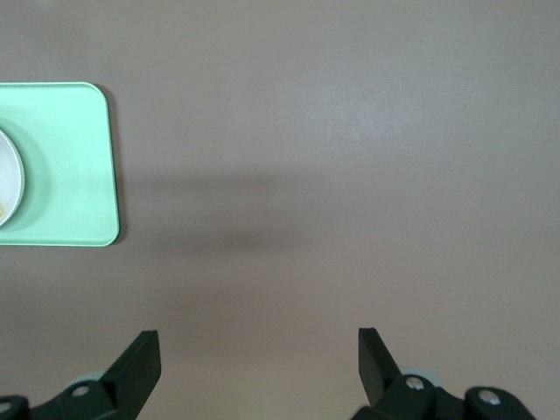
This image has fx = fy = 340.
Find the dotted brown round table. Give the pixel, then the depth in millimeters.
dotted brown round table not visible

